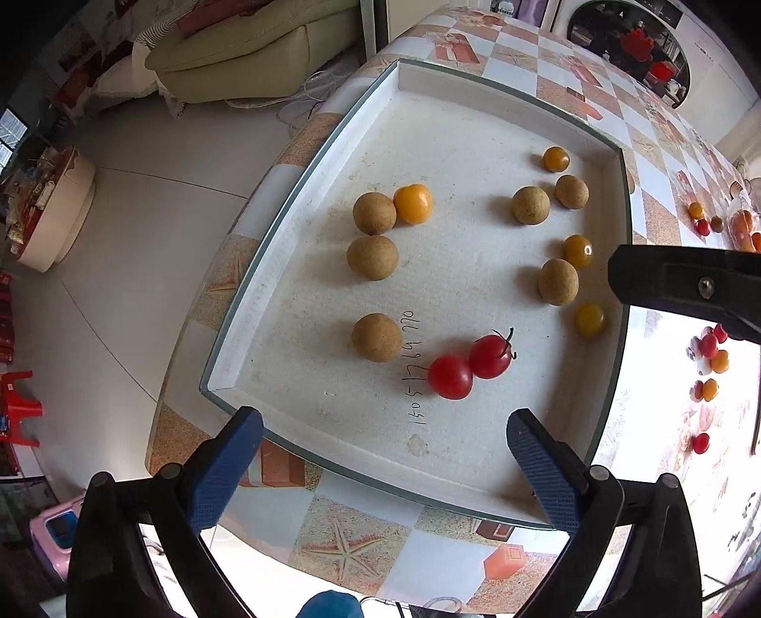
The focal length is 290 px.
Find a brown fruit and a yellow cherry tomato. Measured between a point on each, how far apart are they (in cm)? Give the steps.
Brown fruit: pixel (376, 335), depth: about 14.4 cm
Yellow cherry tomato: pixel (577, 247), depth: about 15.4 cm
Offset across the image: about 13.9 cm
Depth offset = 15.4 - 14.4 = 1.0 cm
Straight-line distance = sqrt(offset across the image^2 + depth offset^2) = sqrt(13.9^2 + 1.0^2) = 13.9 cm
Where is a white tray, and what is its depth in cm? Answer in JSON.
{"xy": [466, 136], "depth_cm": 19.2}
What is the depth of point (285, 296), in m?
0.17
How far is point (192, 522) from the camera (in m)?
0.05
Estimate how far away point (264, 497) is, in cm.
15.2
